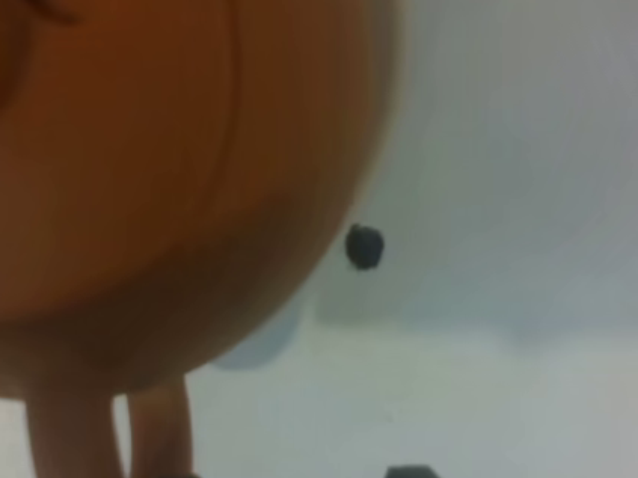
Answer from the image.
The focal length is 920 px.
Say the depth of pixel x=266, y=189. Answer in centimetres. From where the picture was taken, pixel x=266, y=189 is about 11.2 cm away.
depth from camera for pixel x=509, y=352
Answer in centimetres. Pixel x=509, y=352 has a depth from the camera of 17.7 cm.
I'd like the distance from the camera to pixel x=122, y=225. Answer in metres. The depth of pixel x=122, y=225 is 0.104 m.
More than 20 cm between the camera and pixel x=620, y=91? No
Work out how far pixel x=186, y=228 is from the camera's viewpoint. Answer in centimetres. Measured from the camera, pixel x=186, y=228 is 10.6 cm away.
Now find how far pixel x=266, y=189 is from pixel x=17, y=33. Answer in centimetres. In the real scene, pixel x=17, y=33 and pixel x=266, y=189 are separated by 3.3 cm, point to point.
